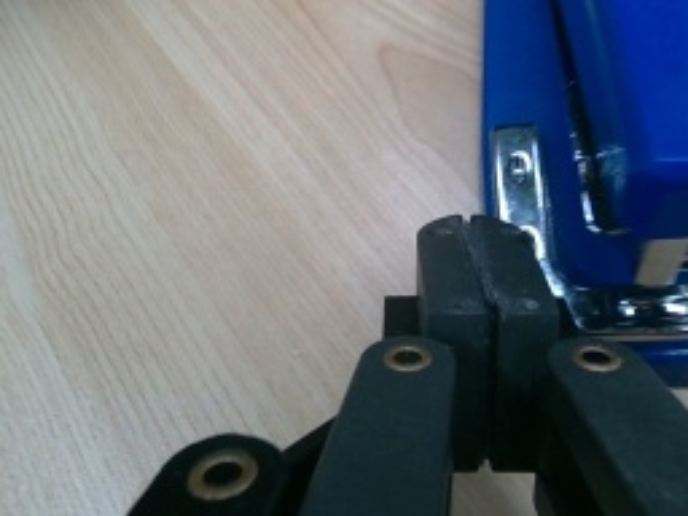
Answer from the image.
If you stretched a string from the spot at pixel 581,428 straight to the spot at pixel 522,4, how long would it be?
The estimated distance from the spot at pixel 522,4 to the spot at pixel 581,428 is 11.4 cm.
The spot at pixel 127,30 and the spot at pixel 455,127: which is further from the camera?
Between the spot at pixel 127,30 and the spot at pixel 455,127, the object deeper in the scene is the spot at pixel 127,30.
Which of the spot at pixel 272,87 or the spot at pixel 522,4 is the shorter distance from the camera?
Between the spot at pixel 272,87 and the spot at pixel 522,4, the lens is nearest to the spot at pixel 522,4.
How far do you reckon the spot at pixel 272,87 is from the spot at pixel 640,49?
Straight-line distance, the spot at pixel 272,87 to the spot at pixel 640,49: 10.6 cm.
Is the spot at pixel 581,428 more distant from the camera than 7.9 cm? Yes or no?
no
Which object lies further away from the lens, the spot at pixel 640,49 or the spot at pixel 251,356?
Seen from the camera, of the spot at pixel 640,49 and the spot at pixel 251,356 the further one is the spot at pixel 251,356.
